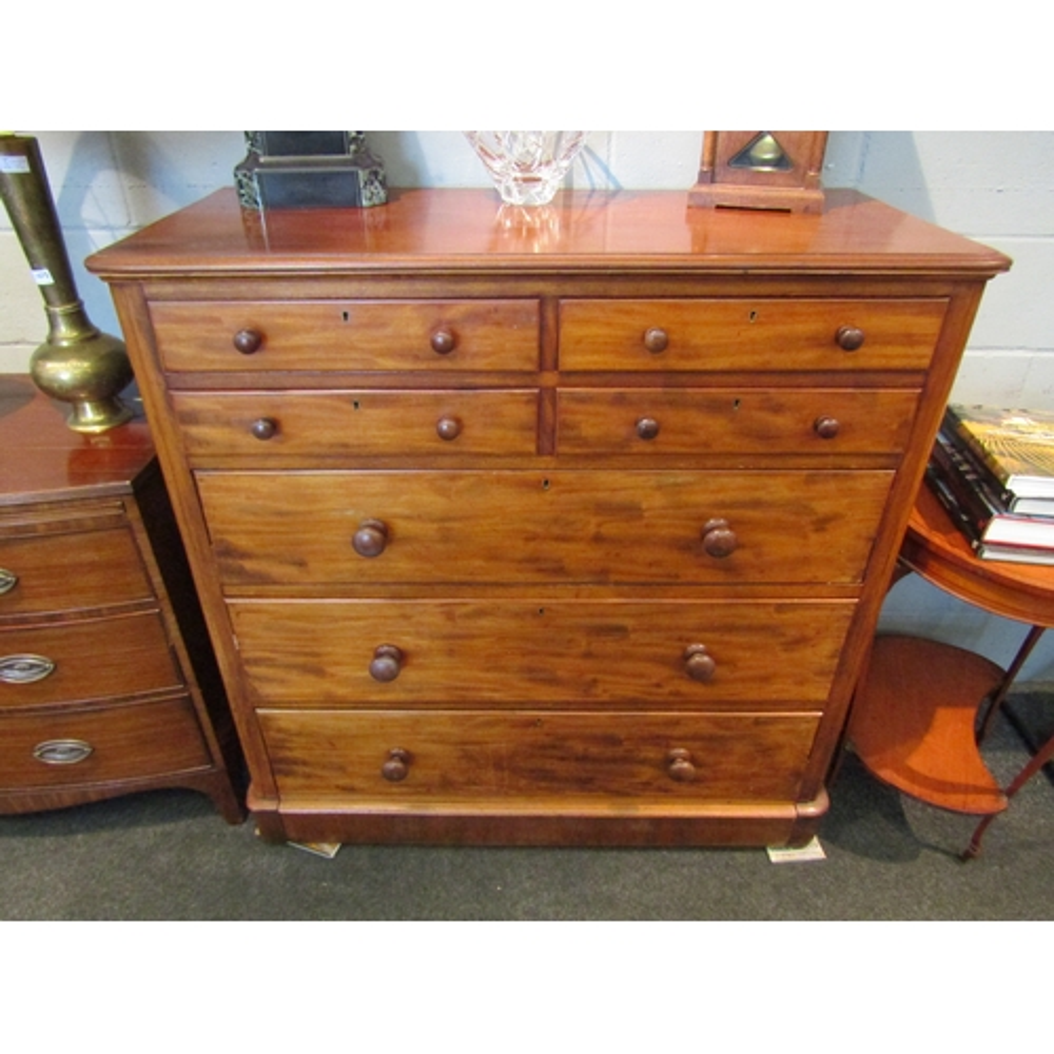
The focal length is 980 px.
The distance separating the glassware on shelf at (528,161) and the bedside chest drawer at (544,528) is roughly 0.6 meters.
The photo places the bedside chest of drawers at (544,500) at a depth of 1.4 meters.
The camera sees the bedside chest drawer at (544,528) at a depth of 1.4 meters.
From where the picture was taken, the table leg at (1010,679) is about 1.9 meters away.
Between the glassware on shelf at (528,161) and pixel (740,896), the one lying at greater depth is pixel (740,896).
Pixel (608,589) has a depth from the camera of 1.5 meters.
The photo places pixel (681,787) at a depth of 1.7 meters.
